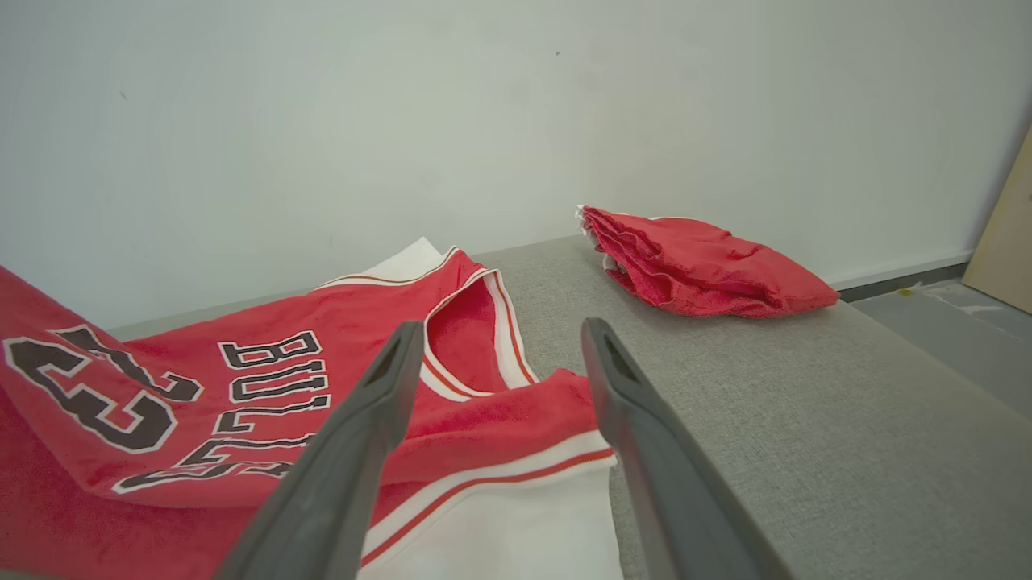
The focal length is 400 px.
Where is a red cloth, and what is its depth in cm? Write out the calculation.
Pixel: (697, 271)
Opposite edges: (612, 258), (826, 283)
Size in pixels = sqrt((826 - 612)^2 + (283 - 258)^2) = 215 px
Actual size ≈ 16.1 cm
Depth = focal length * actual size / size in pixels = 400 * 16.1 / 215 = 30.0 cm
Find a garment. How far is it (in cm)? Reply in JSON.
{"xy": [163, 424], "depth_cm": 21.3}
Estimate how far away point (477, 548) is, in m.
0.175
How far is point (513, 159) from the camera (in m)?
0.585
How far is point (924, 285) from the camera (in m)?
0.842
